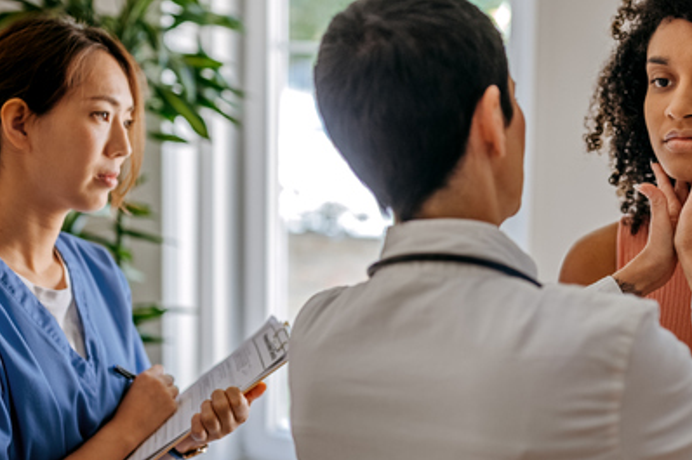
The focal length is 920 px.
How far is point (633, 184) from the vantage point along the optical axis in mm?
1394

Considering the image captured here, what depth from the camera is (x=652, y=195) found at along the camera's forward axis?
1.18m

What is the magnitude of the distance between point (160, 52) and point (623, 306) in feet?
6.23

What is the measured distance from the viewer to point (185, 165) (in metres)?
2.82

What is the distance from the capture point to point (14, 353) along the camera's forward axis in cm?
127

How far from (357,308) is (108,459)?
0.61 meters

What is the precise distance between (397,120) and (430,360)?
214 mm

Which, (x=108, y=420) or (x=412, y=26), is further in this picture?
(x=108, y=420)

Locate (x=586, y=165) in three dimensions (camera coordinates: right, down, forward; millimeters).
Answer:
(610, -163, 2292)

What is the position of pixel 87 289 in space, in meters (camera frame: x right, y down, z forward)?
(-0.41, 0.10, 1.53)

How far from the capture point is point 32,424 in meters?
1.28

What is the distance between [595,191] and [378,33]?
5.18 feet

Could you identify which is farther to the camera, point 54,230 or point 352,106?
point 54,230

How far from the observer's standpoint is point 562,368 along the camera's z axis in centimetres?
73

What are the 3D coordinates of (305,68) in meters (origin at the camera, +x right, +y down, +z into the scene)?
(-0.13, -0.51, 2.96)

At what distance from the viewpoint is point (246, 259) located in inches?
119

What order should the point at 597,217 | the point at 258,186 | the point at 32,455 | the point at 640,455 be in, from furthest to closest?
the point at 258,186 > the point at 597,217 > the point at 32,455 > the point at 640,455

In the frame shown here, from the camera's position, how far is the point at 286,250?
303 cm

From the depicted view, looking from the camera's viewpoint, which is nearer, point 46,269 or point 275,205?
point 46,269

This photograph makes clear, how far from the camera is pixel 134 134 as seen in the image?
1535 mm

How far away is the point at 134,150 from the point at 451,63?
2.76 ft

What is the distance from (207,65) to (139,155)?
917mm

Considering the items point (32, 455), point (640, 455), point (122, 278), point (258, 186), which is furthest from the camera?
point (258, 186)
